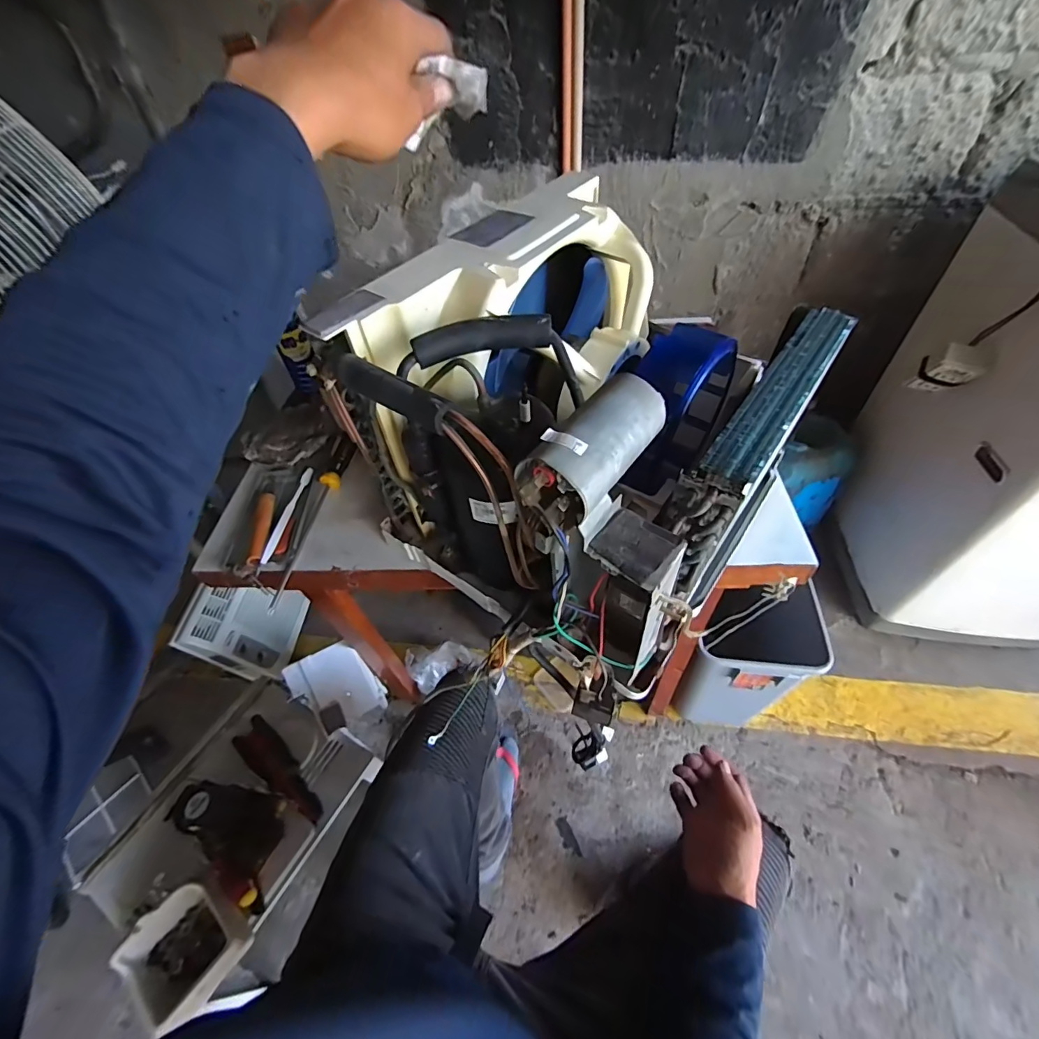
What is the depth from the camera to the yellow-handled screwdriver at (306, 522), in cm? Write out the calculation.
Opposite edges: (351, 441), (269, 604)
Physical size across the line of sight ≈ 24.7 cm
Size in the image = √((351 - 269)² + (604 - 441)²) = 182 px
Focal length ≈ 470 px
Distance = focal length × physical size / size in the image = 470 × 24.7 / 182 = 63.8 cm
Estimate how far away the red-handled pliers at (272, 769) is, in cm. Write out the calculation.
Opposite edges: (238, 735), (318, 823)
Physical size across the line of sight ≈ 22.4 cm
Size in the image = √((318 - 238)² + (823 - 735)²) = 119 px
Distance = focal length × physical size / size in the image = 470 × 22.4 / 119 = 88.5 cm
